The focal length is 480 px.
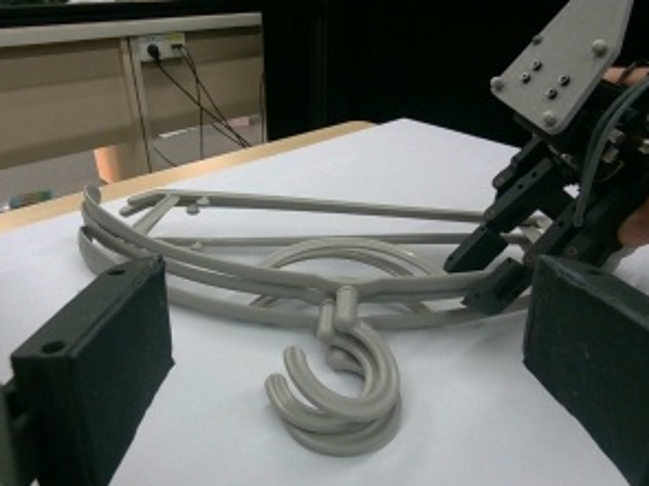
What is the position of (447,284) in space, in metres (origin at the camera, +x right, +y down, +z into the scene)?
(0.075, 0.026, 0.294)

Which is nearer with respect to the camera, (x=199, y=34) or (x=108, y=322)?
(x=108, y=322)

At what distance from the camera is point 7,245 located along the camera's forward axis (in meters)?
0.399

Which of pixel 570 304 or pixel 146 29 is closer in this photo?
pixel 570 304

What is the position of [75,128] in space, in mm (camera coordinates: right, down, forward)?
(-838, -386, 1580)

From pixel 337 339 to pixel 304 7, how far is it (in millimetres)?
1419

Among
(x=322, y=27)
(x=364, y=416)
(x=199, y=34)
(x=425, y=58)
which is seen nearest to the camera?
(x=364, y=416)

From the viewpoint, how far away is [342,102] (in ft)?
5.107

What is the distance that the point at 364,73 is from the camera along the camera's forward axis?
4.719 ft

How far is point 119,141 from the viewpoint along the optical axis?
1.693 meters

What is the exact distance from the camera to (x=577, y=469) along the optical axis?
22.5cm

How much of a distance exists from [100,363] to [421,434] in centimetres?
20.5

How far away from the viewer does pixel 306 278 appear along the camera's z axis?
0.295 metres

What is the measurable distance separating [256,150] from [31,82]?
3.854 ft

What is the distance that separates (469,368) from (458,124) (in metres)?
1.044

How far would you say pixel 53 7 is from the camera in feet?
4.593

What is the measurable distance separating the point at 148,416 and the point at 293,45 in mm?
1451

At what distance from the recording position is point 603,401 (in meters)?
0.081

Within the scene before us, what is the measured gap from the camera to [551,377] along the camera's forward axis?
0.095 meters

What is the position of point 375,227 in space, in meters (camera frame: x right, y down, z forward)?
(0.045, -0.014, 0.431)

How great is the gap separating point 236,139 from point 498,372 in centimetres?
181.8

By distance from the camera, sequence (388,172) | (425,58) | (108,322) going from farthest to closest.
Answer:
1. (425,58)
2. (388,172)
3. (108,322)

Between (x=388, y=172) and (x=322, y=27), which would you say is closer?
(x=388, y=172)
